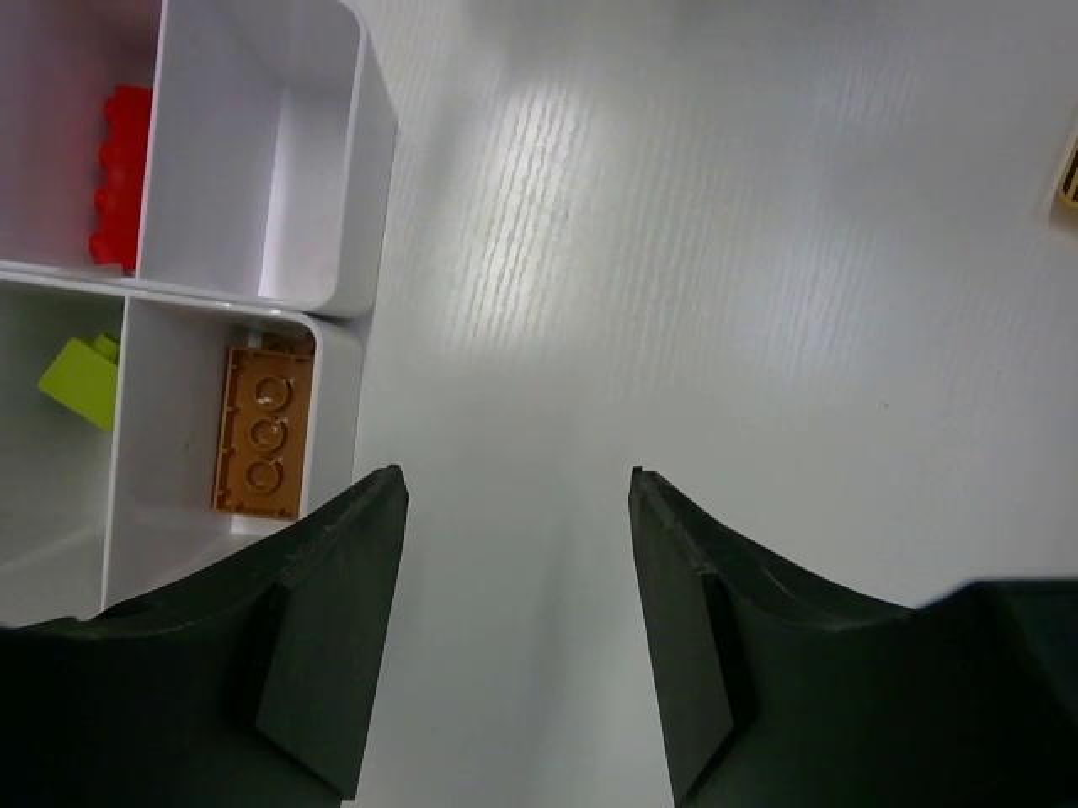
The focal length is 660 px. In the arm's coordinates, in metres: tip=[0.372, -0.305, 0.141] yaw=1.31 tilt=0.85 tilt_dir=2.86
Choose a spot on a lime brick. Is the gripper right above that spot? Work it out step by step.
Lime brick: at (76, 377)
Spot straight below the gripper: (523, 442)
Error right in the image ≈ -0.137 m
Error up in the image ≈ 0.027 m
Image right, in the arm's axes = (cos(yaw), sin(yaw)) = (cos(1.31), sin(1.31)) = (0.258, 0.966)
Image up, in the arm's axes = (-sin(yaw), cos(yaw)) = (-0.966, 0.258)
Move = error right * image right + error up * image up = -0.137 * (0.258, 0.966) + 0.027 * (-0.966, 0.258) = (-0.061, -0.125) m
Target = tip + move = (0.372, -0.305) + (-0.061, -0.125) = (0.311, -0.430) m
Length of the move = sqrt((-0.061)^2 + (-0.125)^2) = 0.139 m
Lined up (within 0.02 m)? 0.139 >= 0.02, so no
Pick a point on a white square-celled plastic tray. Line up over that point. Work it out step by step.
White square-celled plastic tray: at (362, 202)
Spot straight below the gripper: (523, 442)
Error right in the image ≈ -0.053 m
Error up in the image ≈ 0.086 m
Image right, in the arm's axes = (cos(yaw), sin(yaw)) = (cos(1.31), sin(1.31)) = (0.258, 0.966)
Image up, in the arm's axes = (-sin(yaw), cos(yaw)) = (-0.966, 0.258)
Move = error right * image right + error up * image up = -0.053 * (0.258, 0.966) + 0.086 * (-0.966, 0.258) = (-0.097, -0.029) m
Target = tip + move = (0.372, -0.305) + (-0.097, -0.029) = (0.275, -0.334) m
Length of the move = sqrt((-0.097)^2 + (-0.029)^2) = 0.101 m
Lined up before the move (within 0.02 m)? 0.101 >= 0.02, so no
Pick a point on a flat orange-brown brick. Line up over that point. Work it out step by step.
Flat orange-brown brick: at (261, 433)
Spot straight below the gripper: (523, 442)
Error right in the image ≈ -0.099 m
Error up in the image ≈ 0.007 m
Image right, in the arm's axes = (cos(yaw), sin(yaw)) = (cos(1.31), sin(1.31)) = (0.258, 0.966)
Image up, in the arm's axes = (-sin(yaw), cos(yaw)) = (-0.966, 0.258)
Move = error right * image right + error up * image up = -0.099 * (0.258, 0.966) + 0.007 * (-0.966, 0.258) = (-0.032, -0.094) m
Target = tip + move = (0.372, -0.305) + (-0.032, -0.094) = (0.340, -0.399) m
Length of the move = sqrt((-0.032)^2 + (-0.094)^2) = 0.099 m
Lined up before the move (within 0.02 m)? 0.099 >= 0.02, so no
